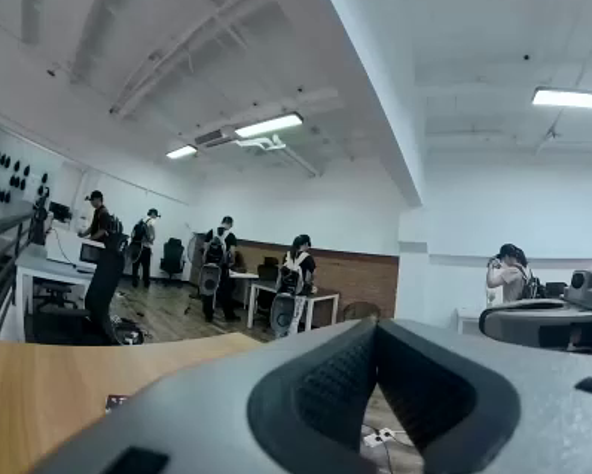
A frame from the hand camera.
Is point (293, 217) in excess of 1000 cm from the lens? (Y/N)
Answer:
N.
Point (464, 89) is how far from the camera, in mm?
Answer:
Approximately 1650 mm.
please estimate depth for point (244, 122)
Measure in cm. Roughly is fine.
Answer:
Approximately 363 cm.
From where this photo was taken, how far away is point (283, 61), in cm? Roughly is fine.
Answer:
Approximately 238 cm.
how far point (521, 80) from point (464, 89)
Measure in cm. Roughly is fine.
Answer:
Approximately 70 cm.
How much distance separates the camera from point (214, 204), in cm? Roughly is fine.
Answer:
Approximately 593 cm.
